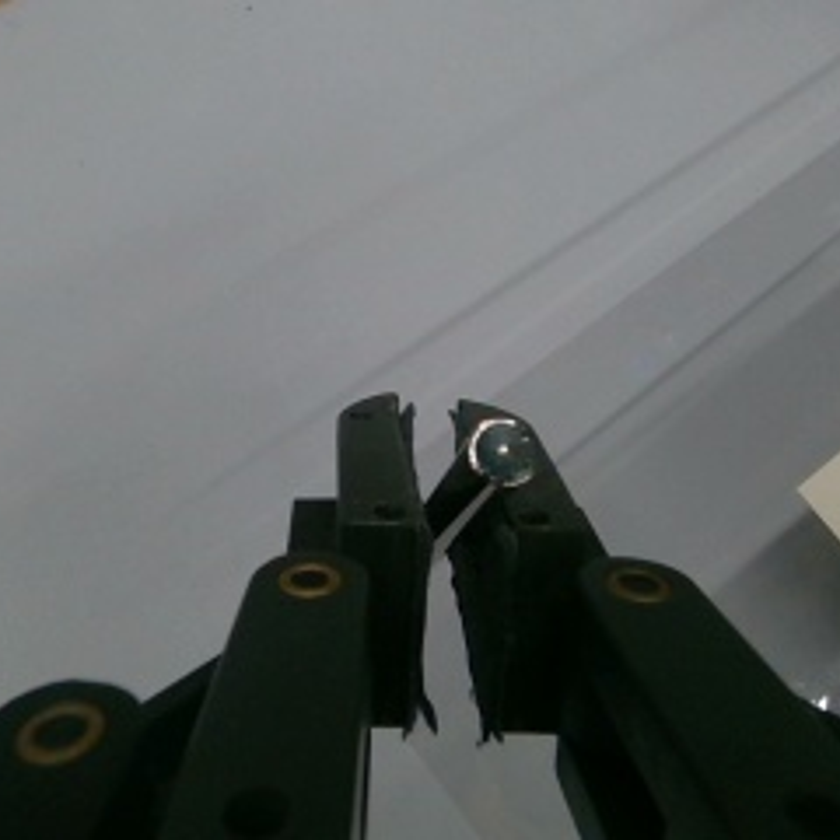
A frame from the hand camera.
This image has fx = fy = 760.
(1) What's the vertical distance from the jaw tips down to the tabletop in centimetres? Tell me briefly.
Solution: The drop is 6.9 centimetres.
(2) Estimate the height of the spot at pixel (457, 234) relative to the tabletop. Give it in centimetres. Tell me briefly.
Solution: Its height is 0.0 centimetres.
